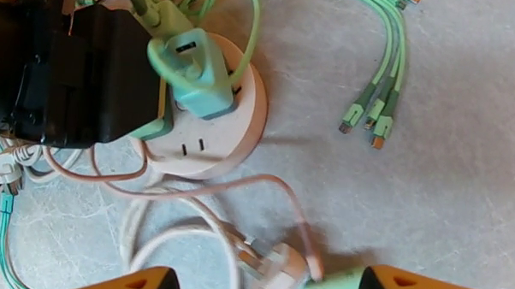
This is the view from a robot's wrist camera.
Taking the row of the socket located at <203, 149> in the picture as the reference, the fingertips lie below it.
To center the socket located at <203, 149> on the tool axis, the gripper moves 43 millimeters to the left and 52 millimeters down.
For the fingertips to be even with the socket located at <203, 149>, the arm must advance 127 millimeters.
